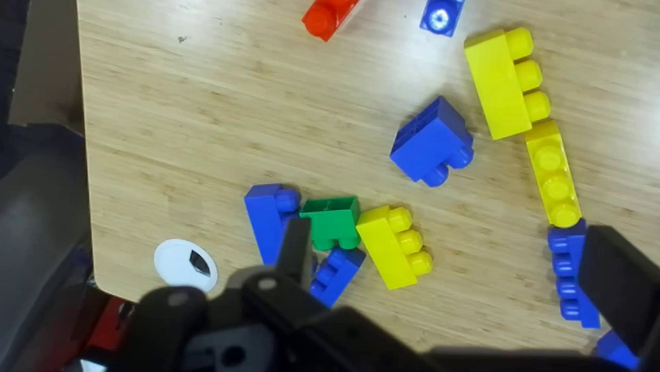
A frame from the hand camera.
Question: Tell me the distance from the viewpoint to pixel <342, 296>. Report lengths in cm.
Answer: 67.7

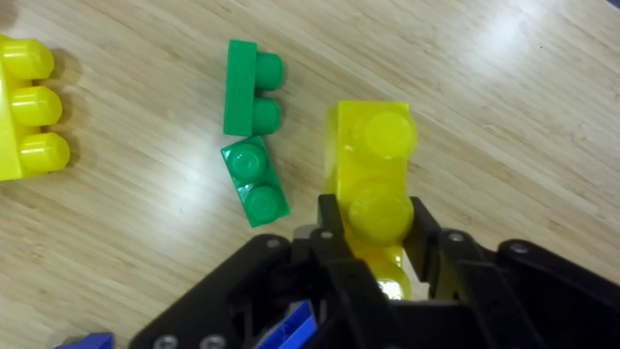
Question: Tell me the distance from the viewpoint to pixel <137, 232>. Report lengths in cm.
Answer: 28.0

